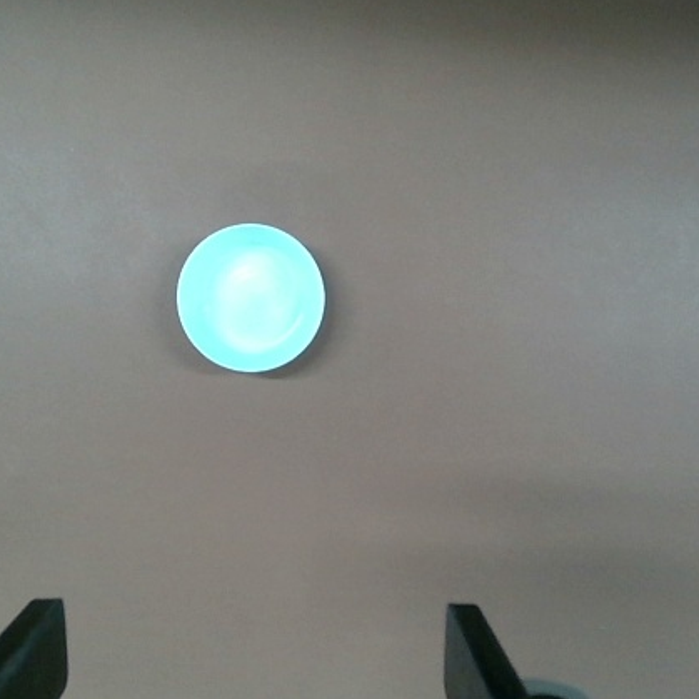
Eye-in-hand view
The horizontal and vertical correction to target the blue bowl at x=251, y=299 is 3.1 centimetres to the left and 8.5 centimetres up.
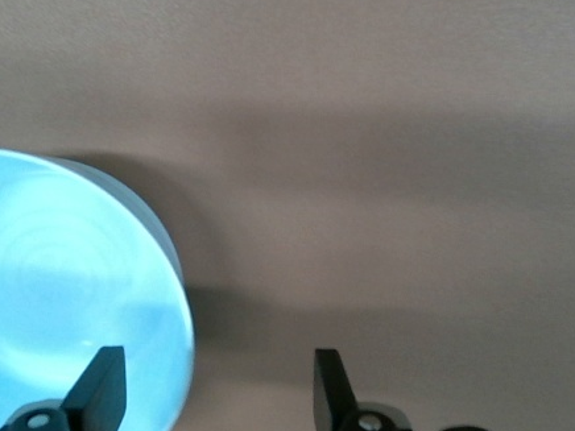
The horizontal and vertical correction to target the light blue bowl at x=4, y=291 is 8.5 centimetres to the left and 1.6 centimetres up.
